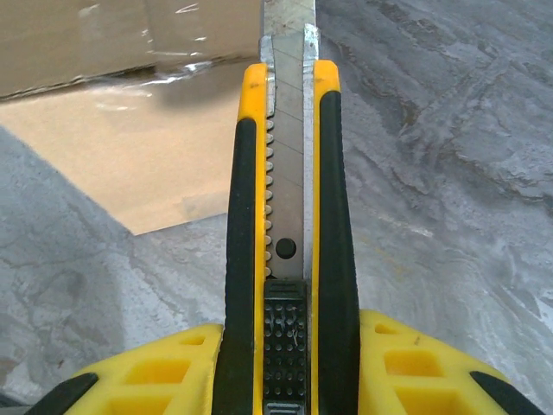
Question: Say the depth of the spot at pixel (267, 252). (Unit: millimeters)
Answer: 89 millimeters

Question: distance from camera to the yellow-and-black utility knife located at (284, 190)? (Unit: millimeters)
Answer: 92 millimeters

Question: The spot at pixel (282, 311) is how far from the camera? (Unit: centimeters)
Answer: 8.2 centimeters

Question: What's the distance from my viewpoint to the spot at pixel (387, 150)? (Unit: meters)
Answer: 0.326 meters

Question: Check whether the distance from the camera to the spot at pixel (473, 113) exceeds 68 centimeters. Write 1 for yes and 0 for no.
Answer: 0

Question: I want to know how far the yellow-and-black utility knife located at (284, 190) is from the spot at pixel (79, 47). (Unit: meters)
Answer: 0.107 meters

